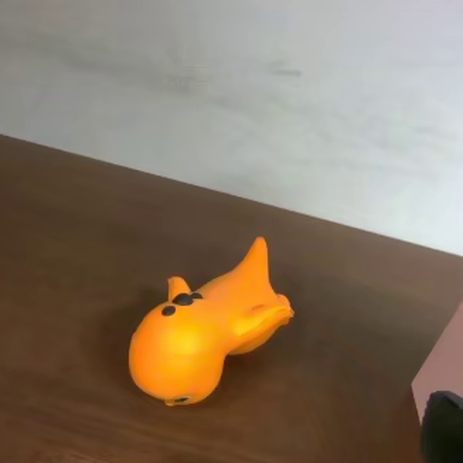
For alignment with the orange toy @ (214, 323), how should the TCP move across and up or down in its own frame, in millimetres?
right 4, down 98

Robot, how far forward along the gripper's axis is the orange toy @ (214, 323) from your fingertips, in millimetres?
178

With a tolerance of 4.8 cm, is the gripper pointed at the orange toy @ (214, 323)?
No.

